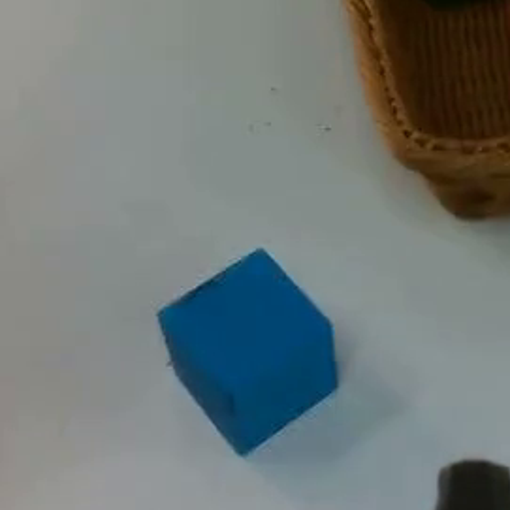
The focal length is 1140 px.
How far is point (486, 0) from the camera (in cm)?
60.5
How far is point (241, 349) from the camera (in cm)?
42.7
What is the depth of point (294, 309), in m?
0.44
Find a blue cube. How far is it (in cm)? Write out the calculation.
Pixel: (249, 341)
Endpoints: (206, 282), (300, 413)
Apparent size = √((300 − 206)² + (413 − 282)²) = 161 px
Actual size ≈ 6.5 cm
Distance from the camera = focal length × actual size ÷ apparent size = 1140 × 6.5 ÷ 161 = 46.0 cm
